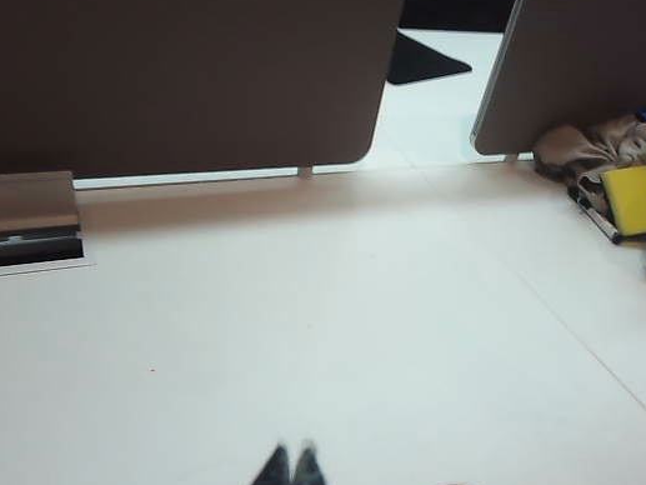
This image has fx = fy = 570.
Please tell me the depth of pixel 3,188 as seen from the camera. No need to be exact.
approx. 660 millimetres
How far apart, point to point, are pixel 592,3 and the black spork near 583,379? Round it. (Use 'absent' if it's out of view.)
absent
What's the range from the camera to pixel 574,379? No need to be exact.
approx. 605 millimetres
